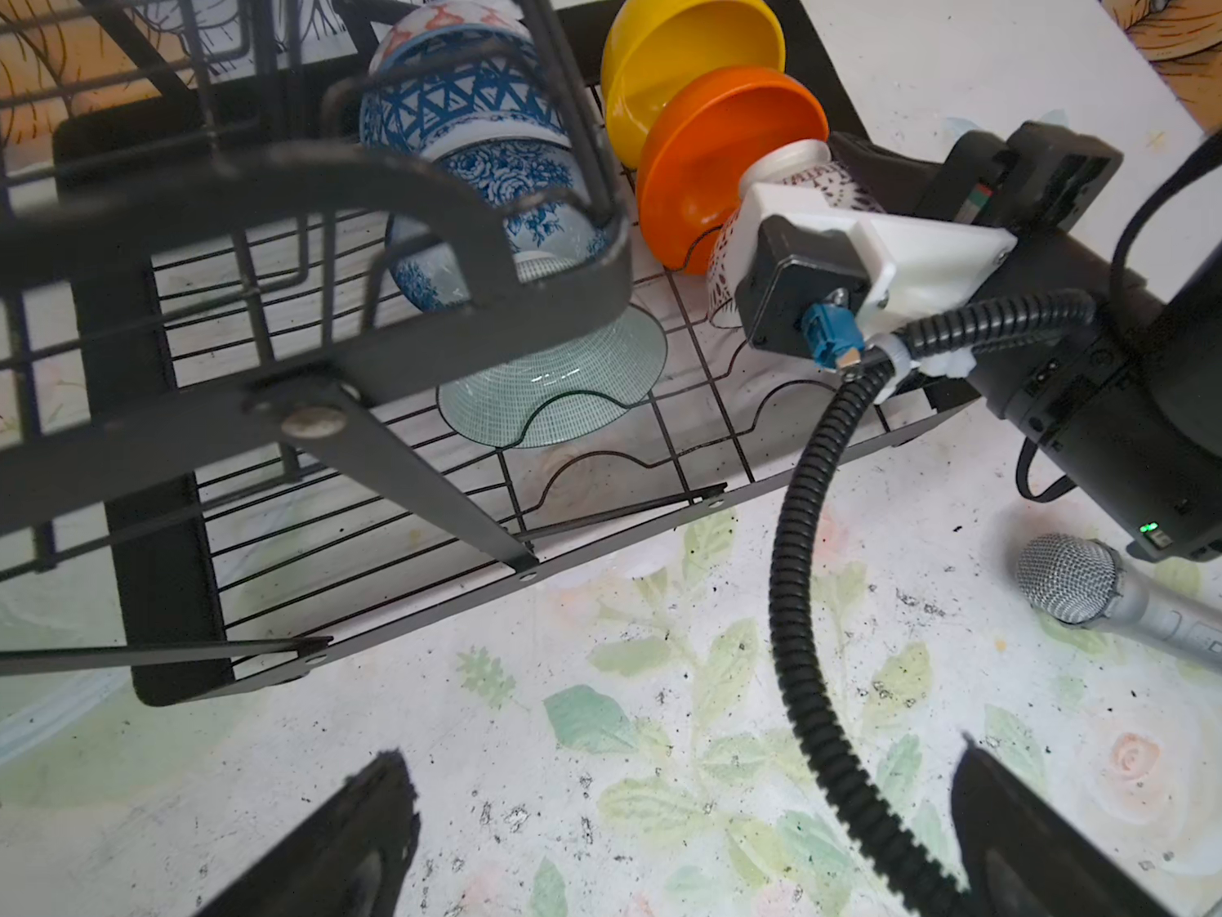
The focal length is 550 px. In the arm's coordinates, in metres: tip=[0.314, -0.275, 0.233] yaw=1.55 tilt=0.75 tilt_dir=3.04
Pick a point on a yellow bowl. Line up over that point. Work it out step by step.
Yellow bowl: pixel (684, 51)
Spot straight below the gripper: (647, 691)
Error right in the picture ~ 0.013 m
Error up in the picture ~ 0.322 m
Picture right, in the arm's axes = (cos(yaw), sin(yaw)) = (cos(1.55), sin(1.55)) = (0.021, 1.000)
Picture up, in the arm's axes = (-sin(yaw), cos(yaw)) = (-1.000, 0.021)
Move = error right * picture right + error up * picture up = 0.013 * (0.021, 1.000) + 0.322 * (-1.000, 0.021) = (-0.322, 0.020) m
Target = tip + move = (0.314, -0.275) + (-0.322, 0.020) = (-0.008, -0.255) m
Length of the move = sqrt((-0.322)**2 + 0.020**2) = 0.323 m
Already lined up (within 0.02 m)? 0.323 >= 0.02, so no
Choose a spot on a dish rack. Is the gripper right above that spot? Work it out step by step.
Dish rack: pixel (162, 577)
Spot straight below the gripper: (647, 691)
Error right in the picture ~ -0.219 m
Error up in the picture ~ 0.050 m
Picture right, in the arm's axes = (cos(yaw), sin(yaw)) = (cos(1.55), sin(1.55)) = (0.021, 1.000)
Picture up, in the arm's axes = (-sin(yaw), cos(yaw)) = (-1.000, 0.021)
Move = error right * picture right + error up * picture up = -0.219 * (0.021, 1.000) + 0.050 * (-1.000, 0.021) = (-0.055, -0.218) m
Target = tip + move = (0.314, -0.275) + (-0.055, -0.218) = (0.259, -0.493) m
Length of the move = sqrt((-0.055)**2 + (-0.218)**2) = 0.225 m
Lined up (within 0.02 m)? 0.225 >= 0.02, so no
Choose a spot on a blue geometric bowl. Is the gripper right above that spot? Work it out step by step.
Blue geometric bowl: pixel (463, 102)
Spot straight below the gripper: (647, 691)
Error right in the picture ~ -0.088 m
Error up in the picture ~ 0.236 m
Picture right, in the arm's axes = (cos(yaw), sin(yaw)) = (cos(1.55), sin(1.55)) = (0.021, 1.000)
Picture up, in the arm's axes = (-sin(yaw), cos(yaw)) = (-1.000, 0.021)
Move = error right * picture right + error up * picture up = -0.088 * (0.021, 1.000) + 0.236 * (-1.000, 0.021) = (-0.238, -0.083) m
Target = tip + move = (0.314, -0.275) + (-0.238, -0.083) = (0.076, -0.358) m
Length of the move = sqrt((-0.238)**2 + (-0.083)**2) = 0.252 m
Lined up (within 0.02 m)? 0.252 >= 0.02, so no
